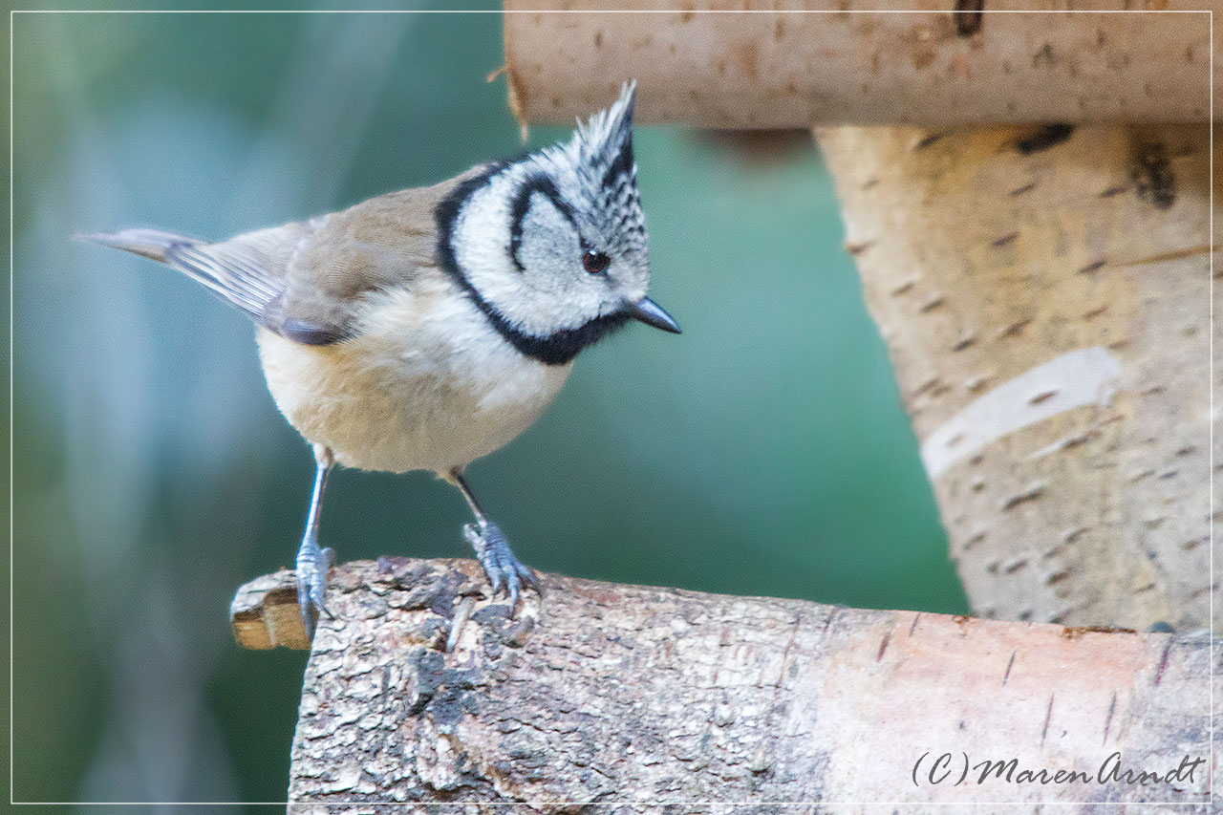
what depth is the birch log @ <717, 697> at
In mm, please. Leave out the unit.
217
